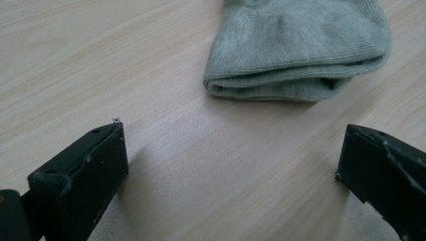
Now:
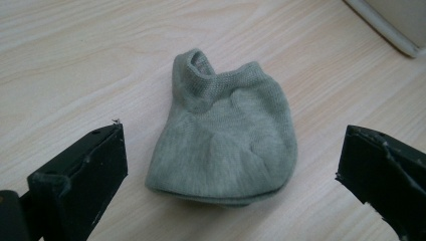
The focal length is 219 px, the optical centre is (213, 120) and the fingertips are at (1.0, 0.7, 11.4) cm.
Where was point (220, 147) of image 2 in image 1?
[295, 18]
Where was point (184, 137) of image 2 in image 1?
[244, 32]
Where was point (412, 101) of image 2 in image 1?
out of view
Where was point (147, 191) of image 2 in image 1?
[205, 98]
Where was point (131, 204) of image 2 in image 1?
[184, 114]
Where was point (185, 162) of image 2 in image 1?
[251, 48]
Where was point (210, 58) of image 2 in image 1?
out of view
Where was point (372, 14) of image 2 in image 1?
out of view
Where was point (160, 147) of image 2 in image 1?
[218, 43]
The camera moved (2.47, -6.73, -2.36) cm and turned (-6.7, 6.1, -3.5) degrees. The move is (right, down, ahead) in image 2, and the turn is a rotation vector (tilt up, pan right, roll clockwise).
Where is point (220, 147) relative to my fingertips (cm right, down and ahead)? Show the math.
In image 1: (295, 18)
Lens distortion: small
Without the rotation = (295, 18) rotated by (6.7, -6.1, 3.5) degrees = (280, -6)
Shift in y = -6 − 147 = -153 px
Pixels from centre = -6 − 120 = -126 px
Depth = (focal length × move down − pixels from centre × move ahead) ÷ shift = (219 × (-6.73) − (-126) × (-2.36)) ÷ (-153) = (-1473.87 − 297.36) ÷ (-153) = -1771.23 ÷ (-153) = 11.6 cm
Right of the camera = (x − centre x) × depth ÷ focal length = (220 − 213) × 11.6 ÷ 219 = 0.4 cm
Down from the camera = (y − centre y) × depth ÷ focal length = (147 − 120) × 11.6 ÷ 219 = 1.4 cm
Offset = (right, down, depth) − fingertips = (0.4, 1.4, 11.6) − (1.0, 0.7, 11.4) = (-0.6, 0.7, 0.2) cm
If I closed now, would that point be between the fingertips? yes
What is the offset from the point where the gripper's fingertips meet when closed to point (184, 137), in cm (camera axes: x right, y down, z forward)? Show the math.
In image 1: (244, 32)
Lens distortion: small
Without the rotation = (244, 32) rotated by (6.7, -6.1, 3.5) degrees = (228, 3)
Shift in y = 3 − 137 = -134 px
Pixels from centre = 3 − 120 = -117 px
Depth = (focal length × move down − pixels from centre × move ahead) ÷ shift = (219 × (-6.73) − (-117) × (-2.36)) ÷ (-134) = (-1473.87 − 276.12) ÷ (-134) = -1749.99 ÷ (-134) = 13.1 cm
Right of the camera = (x − centre x) × depth ÷ focal length = (184 − 213) × 13.1 ÷ 219 = -1.7 cm
Down from the camera = (y − centre y) × depth ÷ focal length = (137 − 120) × 13.1 ÷ 219 = 1.0 cm
Offset = (right, down, depth) − fingertips = (-1.7, 1.0, 13.1) − (1.0, 0.7, 11.4) = (-2.7, 0.3, 1.7) cm
If I closed now, would that point be between the fingertips? no
